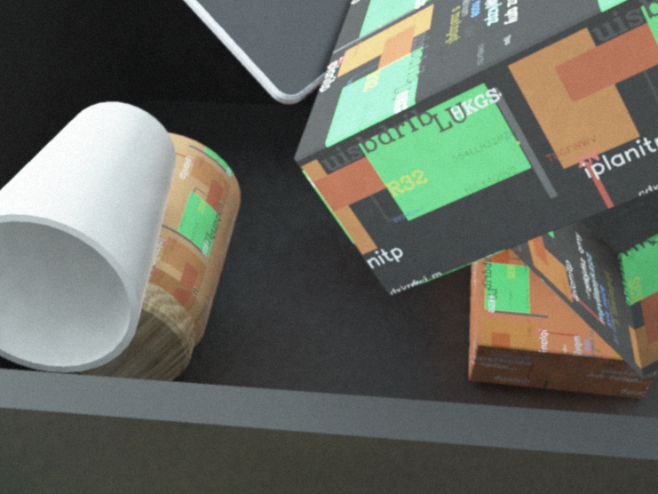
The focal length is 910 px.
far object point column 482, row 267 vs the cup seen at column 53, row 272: point column 482, row 267
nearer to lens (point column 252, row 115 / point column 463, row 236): point column 463, row 236
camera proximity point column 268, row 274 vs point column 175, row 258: point column 175, row 258
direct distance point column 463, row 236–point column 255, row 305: 31 centimetres
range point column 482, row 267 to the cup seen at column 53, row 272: 24 centimetres
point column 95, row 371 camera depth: 43 centimetres
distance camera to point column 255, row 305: 56 centimetres
